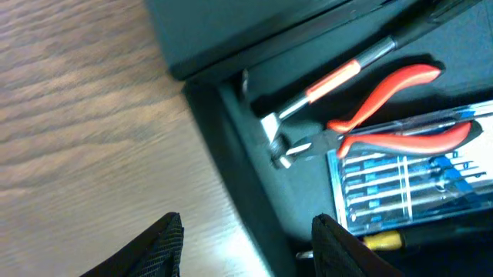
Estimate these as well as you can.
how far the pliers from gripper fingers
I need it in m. 0.138 m.
